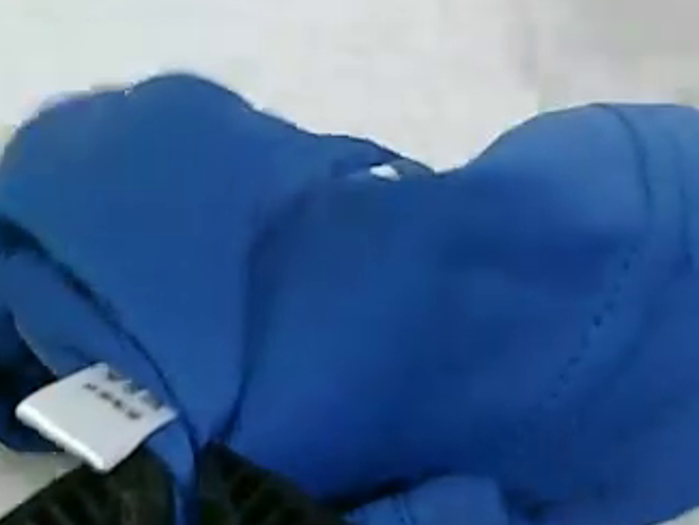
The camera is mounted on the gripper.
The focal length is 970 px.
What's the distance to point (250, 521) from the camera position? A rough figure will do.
4 in
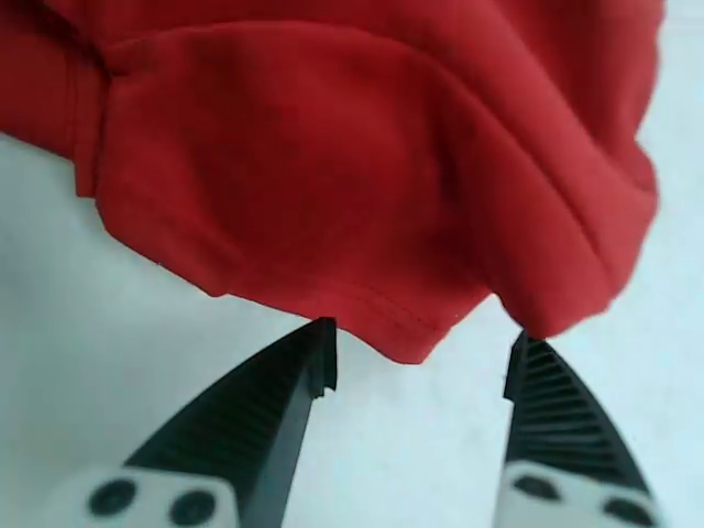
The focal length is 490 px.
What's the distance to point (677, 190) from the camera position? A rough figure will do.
6 in
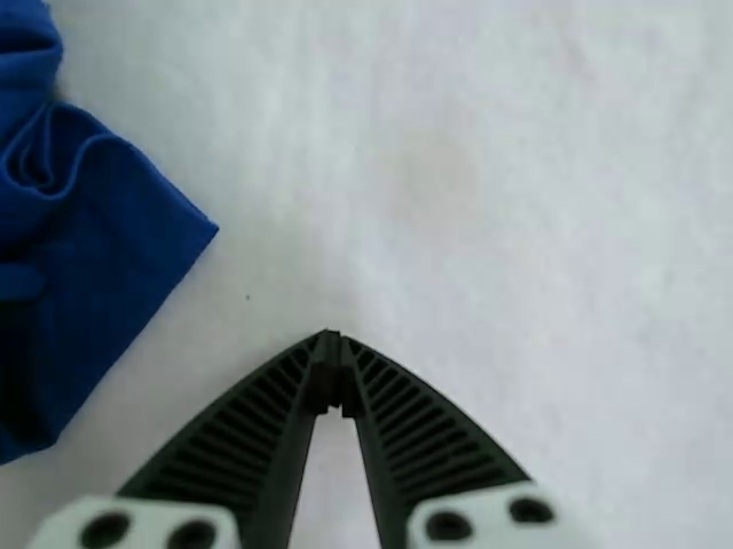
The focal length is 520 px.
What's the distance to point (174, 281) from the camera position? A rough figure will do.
5 in
